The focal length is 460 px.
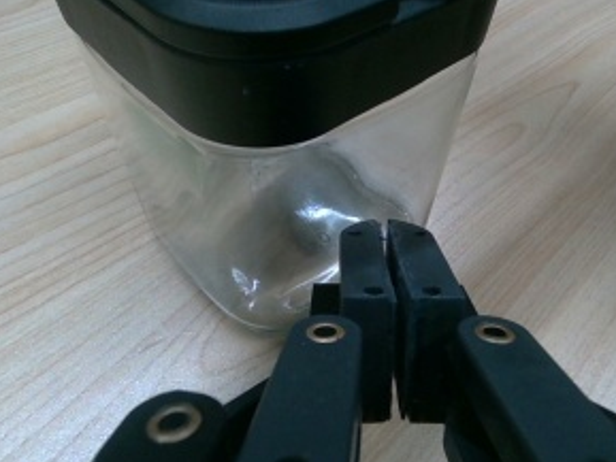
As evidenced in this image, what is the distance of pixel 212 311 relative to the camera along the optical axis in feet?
0.631

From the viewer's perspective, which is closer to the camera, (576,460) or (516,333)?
(576,460)

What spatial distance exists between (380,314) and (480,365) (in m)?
0.021

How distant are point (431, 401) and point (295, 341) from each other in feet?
0.098

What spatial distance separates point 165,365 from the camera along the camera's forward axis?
6.73 inches

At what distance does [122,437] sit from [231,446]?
0.044 feet

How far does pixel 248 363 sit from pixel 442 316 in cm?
11.7

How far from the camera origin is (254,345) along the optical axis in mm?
186

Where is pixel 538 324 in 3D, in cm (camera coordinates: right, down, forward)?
(10.3, 4.2, 20.1)

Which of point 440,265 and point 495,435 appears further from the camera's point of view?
point 440,265

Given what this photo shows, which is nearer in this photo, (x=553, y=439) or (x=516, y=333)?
(x=553, y=439)

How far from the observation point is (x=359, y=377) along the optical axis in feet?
0.208

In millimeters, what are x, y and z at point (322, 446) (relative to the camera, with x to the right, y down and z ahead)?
(2, 24, 51)

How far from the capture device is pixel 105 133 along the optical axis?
0.260 metres

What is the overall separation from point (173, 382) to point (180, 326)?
0.023m

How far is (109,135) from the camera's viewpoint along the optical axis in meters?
0.259

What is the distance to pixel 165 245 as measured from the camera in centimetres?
21.1

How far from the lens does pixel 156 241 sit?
0.212 meters

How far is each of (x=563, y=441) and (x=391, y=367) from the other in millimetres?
36

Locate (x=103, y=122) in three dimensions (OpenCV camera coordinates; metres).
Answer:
(-0.114, -0.061, 0.266)

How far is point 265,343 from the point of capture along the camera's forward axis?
18.7cm
